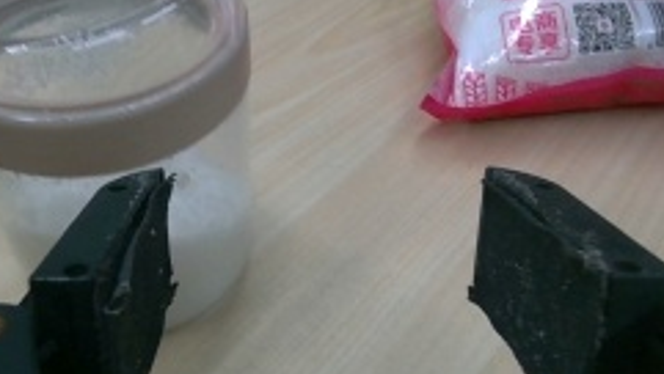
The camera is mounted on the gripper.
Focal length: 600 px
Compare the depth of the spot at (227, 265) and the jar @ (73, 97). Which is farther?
the spot at (227, 265)
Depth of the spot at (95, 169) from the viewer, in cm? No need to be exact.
13 cm
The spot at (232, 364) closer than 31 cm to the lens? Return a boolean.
true
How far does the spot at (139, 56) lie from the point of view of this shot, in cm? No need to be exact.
12 cm
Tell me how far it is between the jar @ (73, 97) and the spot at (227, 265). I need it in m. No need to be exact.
0.08 m
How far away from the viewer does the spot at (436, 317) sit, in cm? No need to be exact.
20 cm
